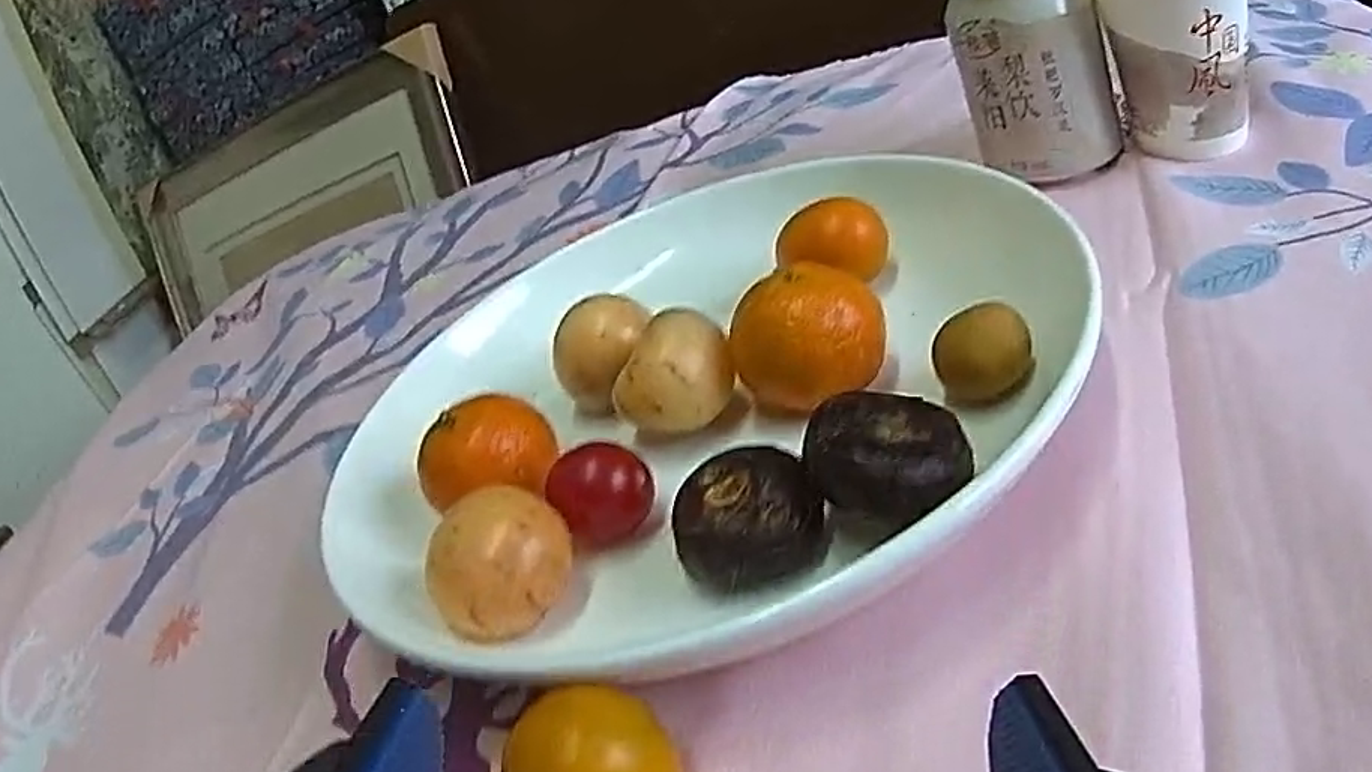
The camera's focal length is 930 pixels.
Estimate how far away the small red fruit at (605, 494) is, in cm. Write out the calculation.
Physical size ≈ 3.0 cm
Opposite edges: (570, 449), (636, 533)
Size in the image = √((636 − 570)² + (533 − 449)²) = 107 px
Depth = focal length × physical size / size in the image = 930 × 3.0 / 107 = 26.1 cm
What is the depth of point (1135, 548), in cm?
20.4
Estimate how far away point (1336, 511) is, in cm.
18.1
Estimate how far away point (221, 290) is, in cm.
135.4
